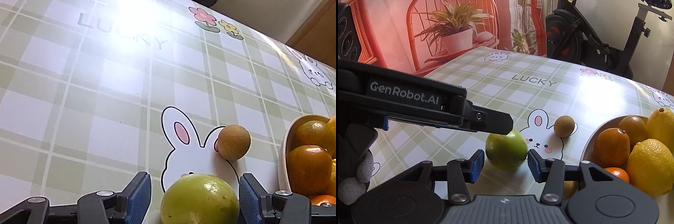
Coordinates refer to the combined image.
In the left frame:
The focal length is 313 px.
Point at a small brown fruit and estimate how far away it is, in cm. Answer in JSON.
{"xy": [233, 142], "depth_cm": 23.2}
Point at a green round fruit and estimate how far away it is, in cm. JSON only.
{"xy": [199, 210], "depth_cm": 14.5}
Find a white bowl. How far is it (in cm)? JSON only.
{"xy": [283, 158], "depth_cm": 23.6}
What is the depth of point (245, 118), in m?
0.289
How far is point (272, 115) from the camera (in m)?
0.316
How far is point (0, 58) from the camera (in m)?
0.190
